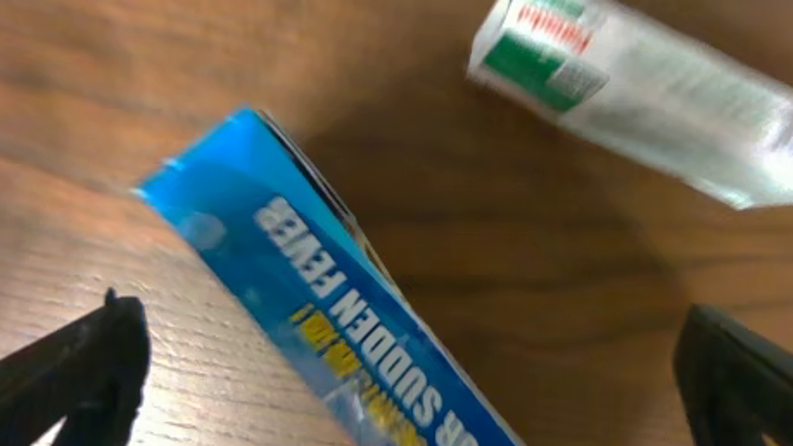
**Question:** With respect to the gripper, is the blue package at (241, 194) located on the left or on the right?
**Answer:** Left.

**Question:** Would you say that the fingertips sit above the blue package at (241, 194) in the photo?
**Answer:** No.

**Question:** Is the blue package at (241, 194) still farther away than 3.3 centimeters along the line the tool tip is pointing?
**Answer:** No.

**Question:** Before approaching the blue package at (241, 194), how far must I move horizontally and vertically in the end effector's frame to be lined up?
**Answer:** Left by 3.0 centimeters and up by 2.2 centimeters.

